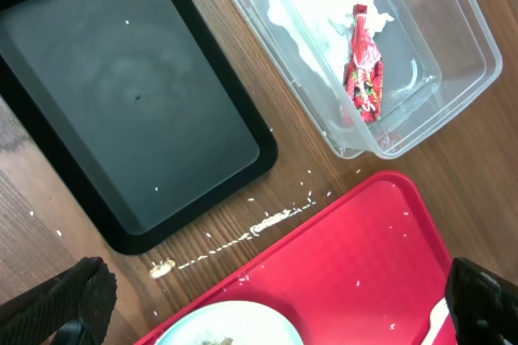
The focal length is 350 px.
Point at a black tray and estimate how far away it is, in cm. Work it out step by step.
Location: (121, 89)
Endpoints: (30, 133), (202, 20)
Apparent size = √((202 - 30)² + (133 - 20)²) = 206 px
Real size ≈ 20.2 cm
Distance from the camera = focal length · real size / apparent size = 350 · 20.2 / 206 = 34.3 cm
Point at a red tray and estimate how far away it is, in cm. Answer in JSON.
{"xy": [350, 275], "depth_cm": 43.0}
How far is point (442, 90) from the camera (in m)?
0.427
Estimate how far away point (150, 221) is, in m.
0.362
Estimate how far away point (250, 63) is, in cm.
39.3
